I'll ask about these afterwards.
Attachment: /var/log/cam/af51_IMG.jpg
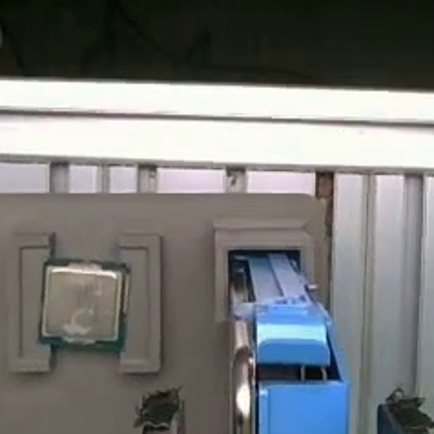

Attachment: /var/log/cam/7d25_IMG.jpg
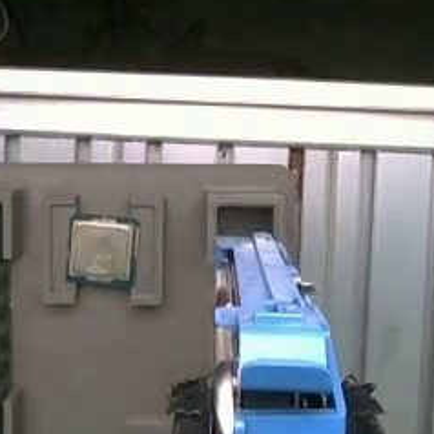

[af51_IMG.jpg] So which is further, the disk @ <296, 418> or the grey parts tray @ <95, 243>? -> The grey parts tray.
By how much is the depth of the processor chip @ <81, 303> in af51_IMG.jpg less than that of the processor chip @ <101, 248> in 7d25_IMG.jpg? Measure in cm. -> 7.9 cm.
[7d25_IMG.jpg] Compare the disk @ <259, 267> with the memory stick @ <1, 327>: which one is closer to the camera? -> The disk.
